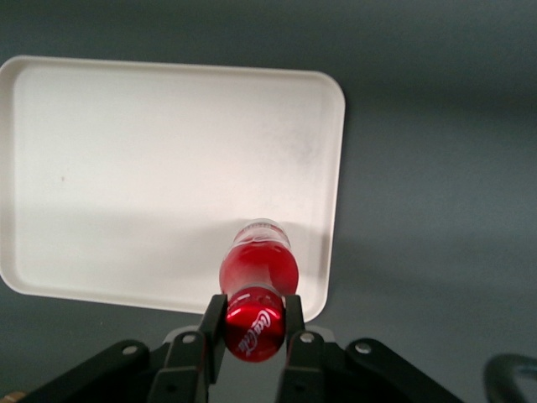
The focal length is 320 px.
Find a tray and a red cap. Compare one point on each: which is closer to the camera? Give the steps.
Tray: pixel (137, 165), depth ≈ 35.2 cm
Red cap: pixel (254, 336), depth ≈ 12.8 cm
Depths: 12.8 < 35.2
Closer to the camera: red cap
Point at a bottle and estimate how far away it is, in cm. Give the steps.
Location: (258, 269)
Edge pixels: (221, 290), (295, 290)
Span in the image = 295 − 221 = 74 px
Real span ≈ 4.2 cm
Distance = focal length × real span ÷ span in the image = 320 × 4.2 ÷ 74 = 18.2 cm
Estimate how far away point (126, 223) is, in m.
0.360
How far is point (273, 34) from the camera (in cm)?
33.2
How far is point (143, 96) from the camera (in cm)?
34.4
